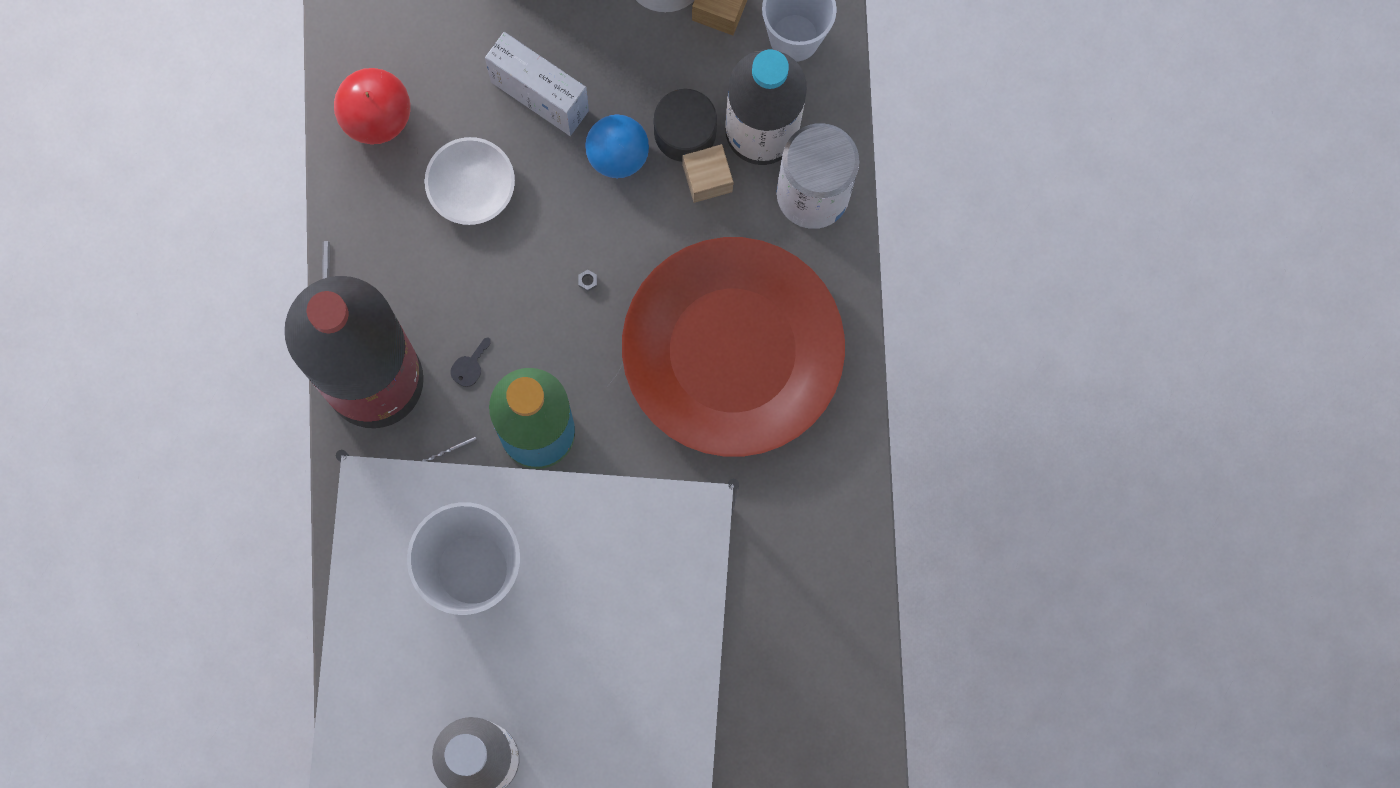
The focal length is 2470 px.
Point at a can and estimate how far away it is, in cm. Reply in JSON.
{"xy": [817, 175], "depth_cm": 210.6}
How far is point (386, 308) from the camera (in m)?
1.965
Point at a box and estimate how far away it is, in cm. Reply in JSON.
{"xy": [537, 83], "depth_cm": 216.4}
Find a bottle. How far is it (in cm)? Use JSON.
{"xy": [764, 105], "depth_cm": 208.3}
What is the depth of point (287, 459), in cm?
297.7
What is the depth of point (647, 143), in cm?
219.8
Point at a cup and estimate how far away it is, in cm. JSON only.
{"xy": [798, 25], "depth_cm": 225.1}
